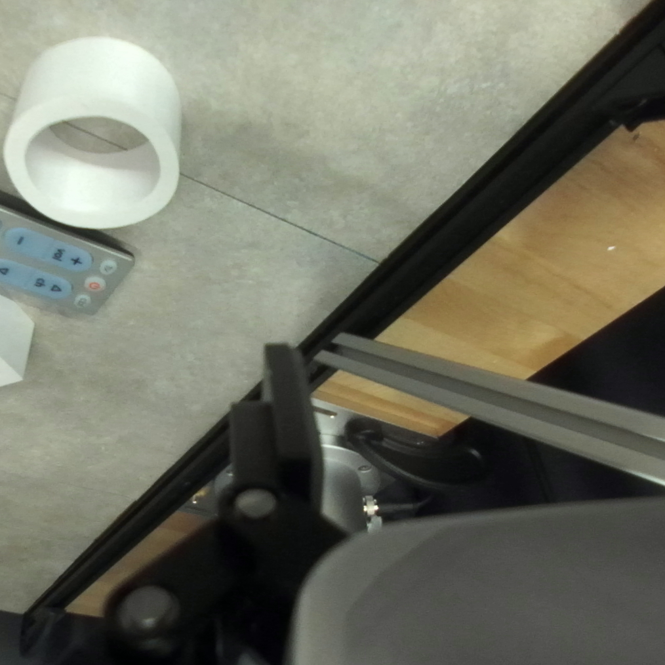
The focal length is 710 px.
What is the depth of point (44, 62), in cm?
27.3
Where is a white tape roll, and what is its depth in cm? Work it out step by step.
Location: (93, 78)
Opposite edges: (88, 227), (96, 37)
Size in pixels = √((96 − 88)² + (227 − 37)²) = 190 px
Actual size ≈ 7.2 cm
Depth = focal length × actual size / size in pixels = 710 × 7.2 / 190 = 26.9 cm
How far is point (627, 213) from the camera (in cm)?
35.0
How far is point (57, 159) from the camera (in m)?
0.308
